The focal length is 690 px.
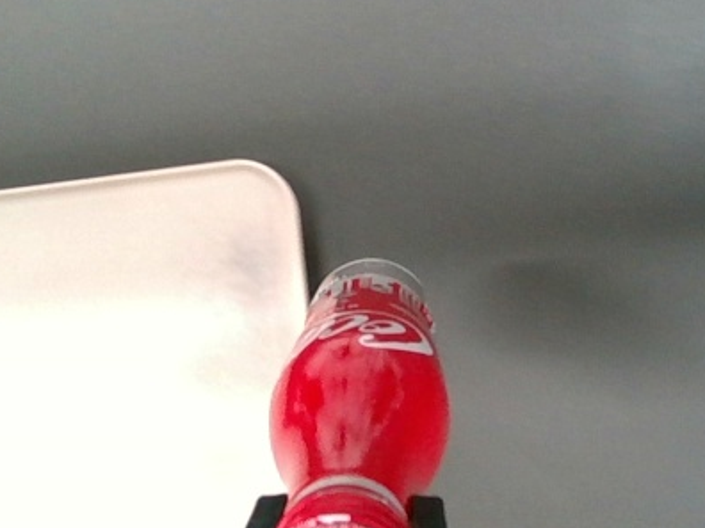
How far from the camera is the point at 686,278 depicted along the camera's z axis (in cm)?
37.8

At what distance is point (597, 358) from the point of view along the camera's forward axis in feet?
1.28

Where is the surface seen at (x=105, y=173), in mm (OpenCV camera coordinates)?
(-151, -55, 432)

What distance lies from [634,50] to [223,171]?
0.24 m

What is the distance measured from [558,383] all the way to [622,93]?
168mm

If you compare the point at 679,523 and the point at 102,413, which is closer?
the point at 679,523

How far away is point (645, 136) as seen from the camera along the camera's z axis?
0.38m

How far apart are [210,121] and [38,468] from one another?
25.4cm

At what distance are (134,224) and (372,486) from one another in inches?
13.30

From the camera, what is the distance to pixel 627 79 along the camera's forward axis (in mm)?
378

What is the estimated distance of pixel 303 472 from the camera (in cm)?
14.4

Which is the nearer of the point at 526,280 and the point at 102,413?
the point at 526,280

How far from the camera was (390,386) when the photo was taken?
0.534ft

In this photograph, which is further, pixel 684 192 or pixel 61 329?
pixel 61 329

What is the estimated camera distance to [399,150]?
1.317 ft

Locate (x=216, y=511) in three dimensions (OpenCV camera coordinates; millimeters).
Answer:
(-87, 158, 433)

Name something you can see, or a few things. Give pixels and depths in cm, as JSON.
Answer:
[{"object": "tray", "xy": [40, 374], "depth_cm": 44.7}, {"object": "coke bottle", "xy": [360, 408], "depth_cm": 15.5}]

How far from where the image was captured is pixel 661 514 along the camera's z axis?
0.39m
